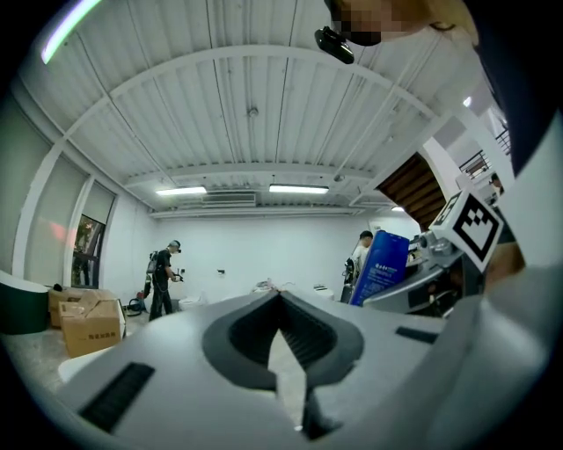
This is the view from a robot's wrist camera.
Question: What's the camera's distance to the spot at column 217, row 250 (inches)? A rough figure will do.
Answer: 126 in.

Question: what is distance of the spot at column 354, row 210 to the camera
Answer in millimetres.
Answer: 3545 mm.

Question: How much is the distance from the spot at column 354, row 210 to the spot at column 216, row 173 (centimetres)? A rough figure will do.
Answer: 359 cm.

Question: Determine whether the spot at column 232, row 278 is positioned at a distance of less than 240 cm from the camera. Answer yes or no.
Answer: No.

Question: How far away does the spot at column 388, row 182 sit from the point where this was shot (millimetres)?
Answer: 2518 mm.

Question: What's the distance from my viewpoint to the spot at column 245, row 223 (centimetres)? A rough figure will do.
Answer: 352 cm.

